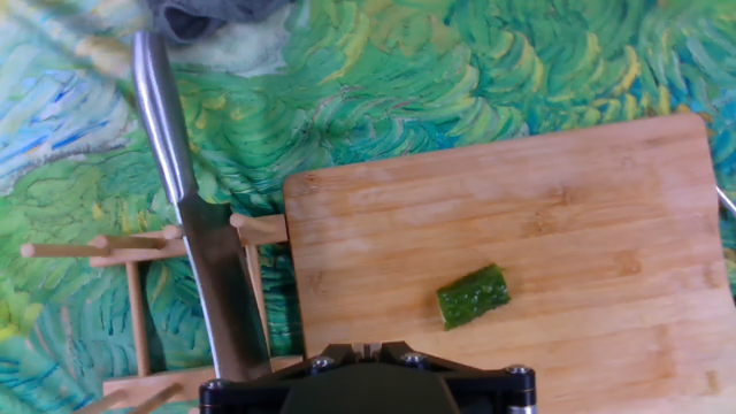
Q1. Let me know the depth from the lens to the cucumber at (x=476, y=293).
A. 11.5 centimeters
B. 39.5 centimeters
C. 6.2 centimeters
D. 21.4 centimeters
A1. B

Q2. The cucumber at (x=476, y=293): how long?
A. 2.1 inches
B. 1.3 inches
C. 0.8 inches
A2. A

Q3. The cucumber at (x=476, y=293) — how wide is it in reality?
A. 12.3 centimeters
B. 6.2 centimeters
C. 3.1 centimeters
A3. C

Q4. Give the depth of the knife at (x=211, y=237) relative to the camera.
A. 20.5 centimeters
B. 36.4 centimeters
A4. B

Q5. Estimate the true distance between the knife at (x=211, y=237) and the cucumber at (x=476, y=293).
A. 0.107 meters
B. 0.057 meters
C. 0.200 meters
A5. C

